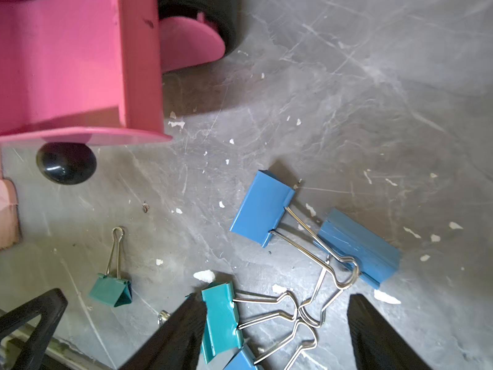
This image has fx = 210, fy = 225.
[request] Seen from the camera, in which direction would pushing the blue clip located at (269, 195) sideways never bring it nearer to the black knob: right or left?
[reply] right
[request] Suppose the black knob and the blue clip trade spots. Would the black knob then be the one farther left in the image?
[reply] no
